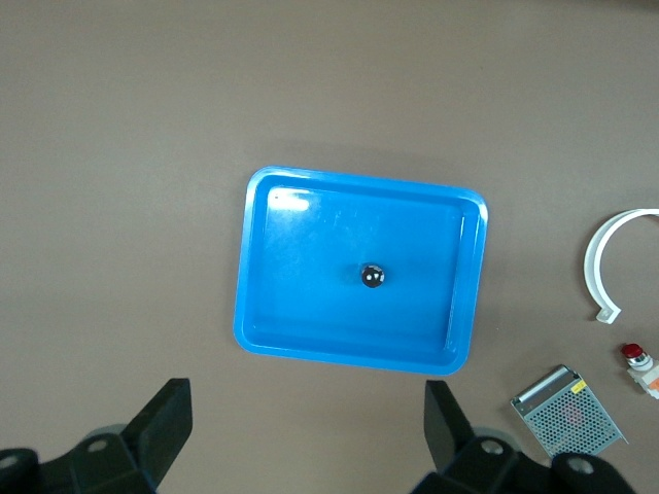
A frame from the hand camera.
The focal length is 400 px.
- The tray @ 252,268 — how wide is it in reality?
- 33 cm
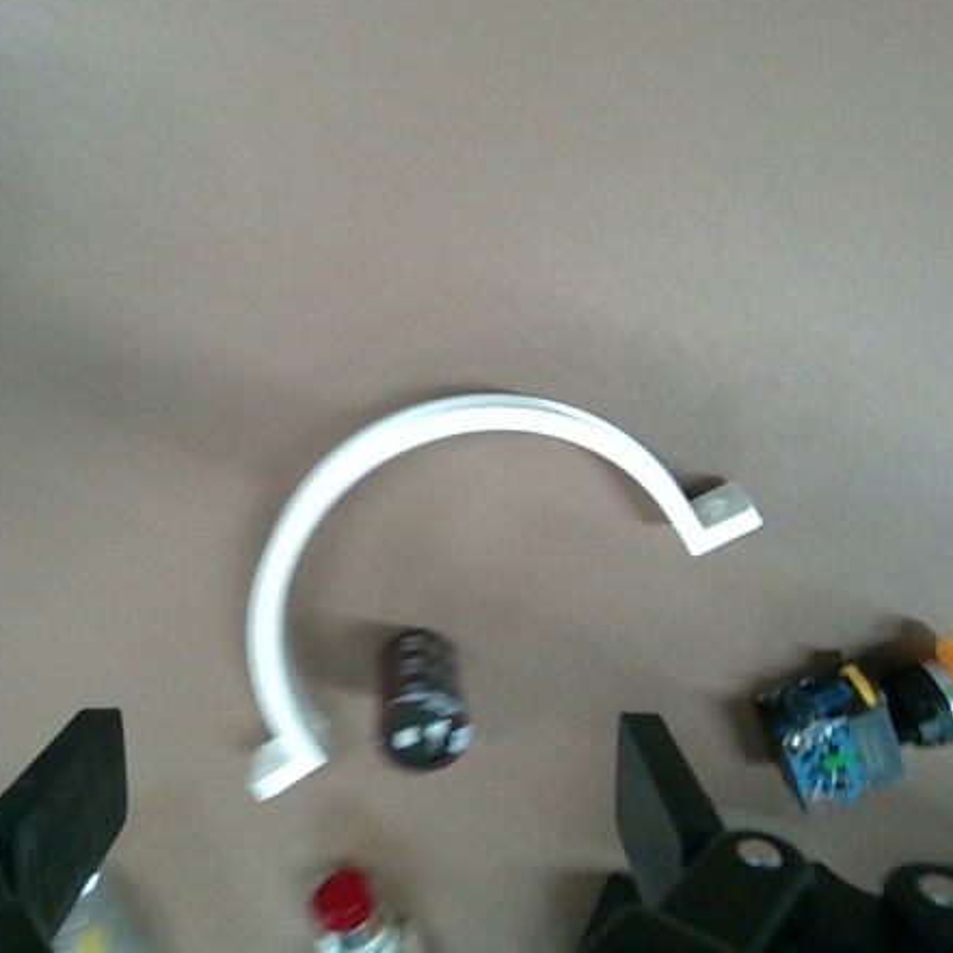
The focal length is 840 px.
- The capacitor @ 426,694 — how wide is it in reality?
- 3 cm
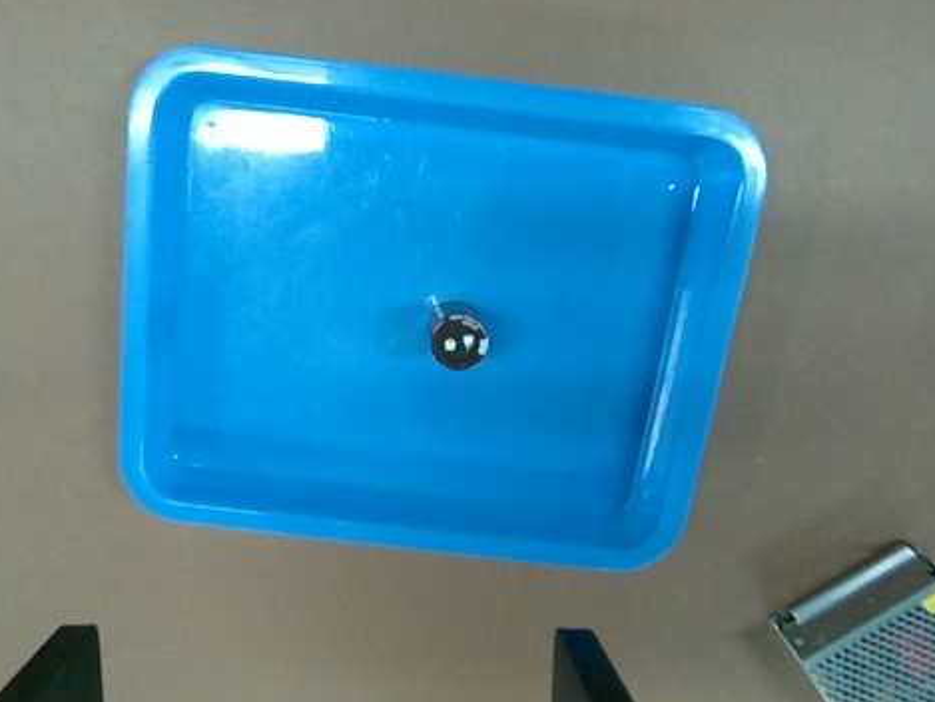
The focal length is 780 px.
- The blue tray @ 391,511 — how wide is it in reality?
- 34 cm
